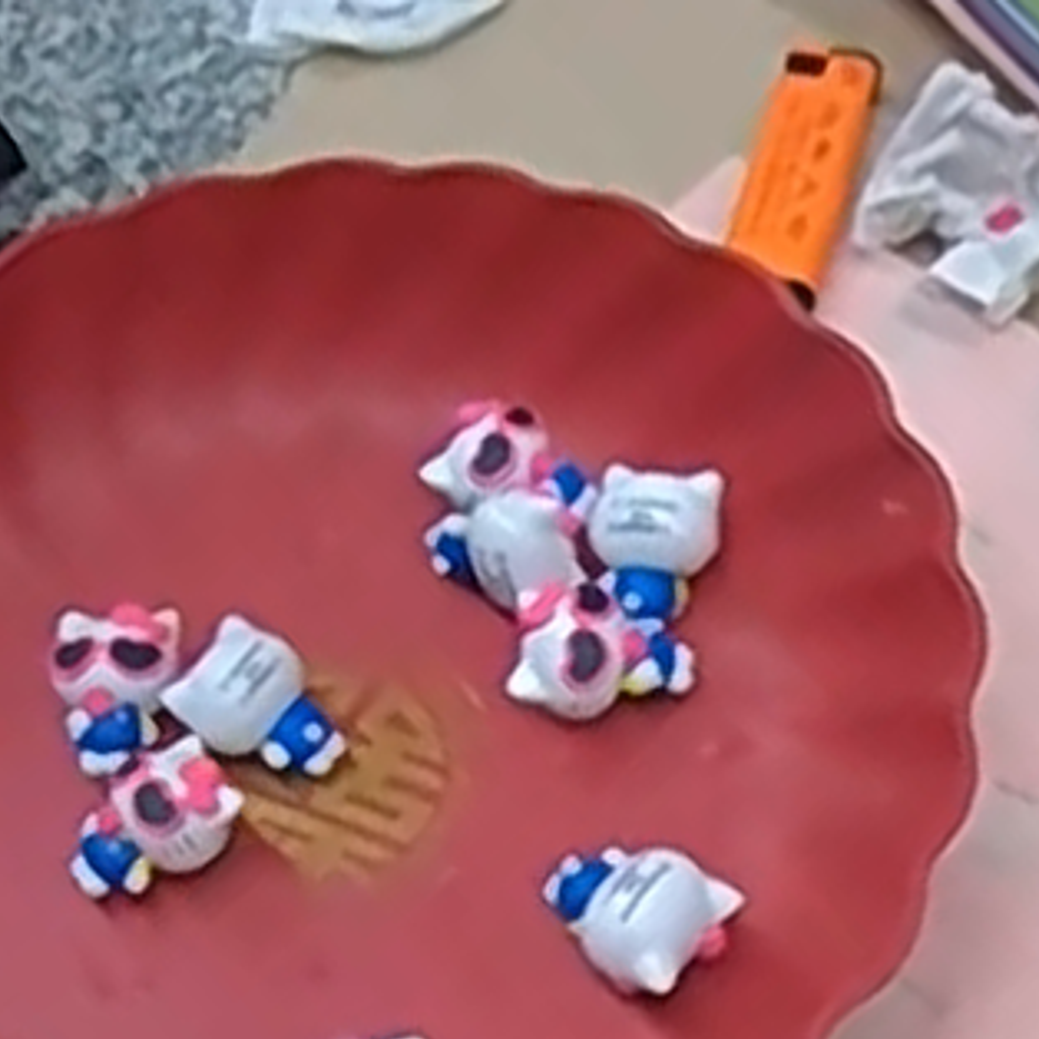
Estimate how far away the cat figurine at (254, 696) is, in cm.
42.2
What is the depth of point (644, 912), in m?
0.38
